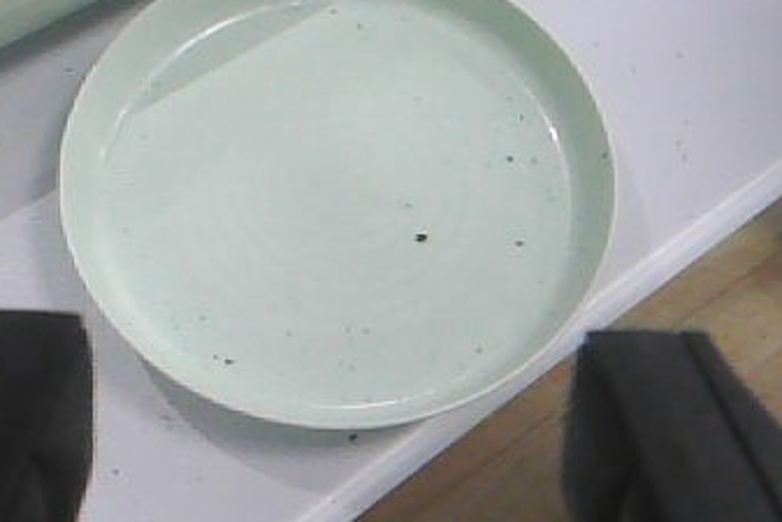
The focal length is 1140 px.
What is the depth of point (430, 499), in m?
1.103
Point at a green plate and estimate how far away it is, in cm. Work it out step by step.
Position in the image: (335, 163)
Endpoints: (61, 187), (613, 187)
Size in pixels = 613 - 61 = 552 px
Actual size: about 18.3 cm
Depth = focal length * actual size / size in pixels = 1140 * 18.3 / 552 = 37.8 cm
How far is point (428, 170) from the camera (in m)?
0.397
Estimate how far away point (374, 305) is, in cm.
36.9
